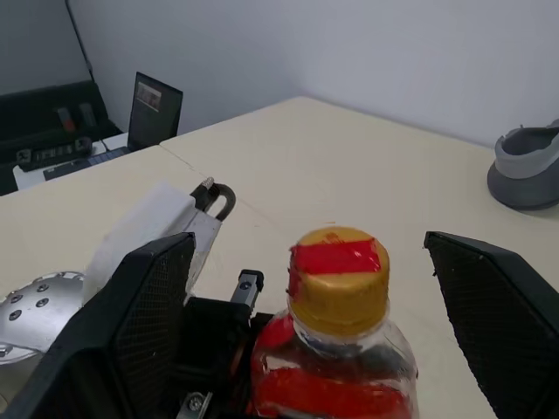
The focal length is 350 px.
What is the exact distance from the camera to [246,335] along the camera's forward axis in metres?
0.151

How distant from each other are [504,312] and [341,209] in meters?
0.379

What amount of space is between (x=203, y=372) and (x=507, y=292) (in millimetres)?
109

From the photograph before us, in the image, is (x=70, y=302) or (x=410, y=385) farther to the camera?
(x=70, y=302)

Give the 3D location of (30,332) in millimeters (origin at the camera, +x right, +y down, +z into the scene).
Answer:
(-116, 56, 157)

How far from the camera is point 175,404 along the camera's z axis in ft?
0.441

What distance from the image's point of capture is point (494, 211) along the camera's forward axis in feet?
1.364

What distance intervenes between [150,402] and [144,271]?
0.026 m

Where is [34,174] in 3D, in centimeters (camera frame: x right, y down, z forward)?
(-65.6, -10.2, 90.2)

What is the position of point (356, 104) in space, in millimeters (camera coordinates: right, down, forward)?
(169, -235, 744)

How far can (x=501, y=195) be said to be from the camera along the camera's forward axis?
0.426 meters

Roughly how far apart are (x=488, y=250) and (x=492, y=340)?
0.019 m

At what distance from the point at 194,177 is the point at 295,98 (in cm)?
39.3

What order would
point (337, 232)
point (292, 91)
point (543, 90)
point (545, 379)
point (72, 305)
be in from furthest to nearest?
1. point (292, 91)
2. point (543, 90)
3. point (72, 305)
4. point (337, 232)
5. point (545, 379)

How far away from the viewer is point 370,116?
27.70 inches

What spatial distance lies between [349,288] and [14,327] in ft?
0.536

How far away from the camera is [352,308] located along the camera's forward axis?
0.290 ft

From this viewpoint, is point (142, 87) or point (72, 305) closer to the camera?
point (72, 305)

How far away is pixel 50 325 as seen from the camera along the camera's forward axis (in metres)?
0.159

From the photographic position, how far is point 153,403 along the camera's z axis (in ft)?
0.227

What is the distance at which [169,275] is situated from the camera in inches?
3.20

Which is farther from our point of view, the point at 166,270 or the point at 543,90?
the point at 543,90

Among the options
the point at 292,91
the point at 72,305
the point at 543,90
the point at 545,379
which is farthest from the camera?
the point at 292,91
